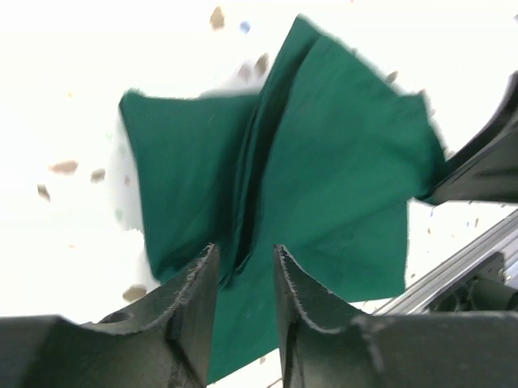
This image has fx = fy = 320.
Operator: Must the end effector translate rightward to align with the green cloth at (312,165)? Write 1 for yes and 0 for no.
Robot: 1
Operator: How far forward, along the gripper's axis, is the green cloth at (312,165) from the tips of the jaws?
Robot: About 4.8 inches.
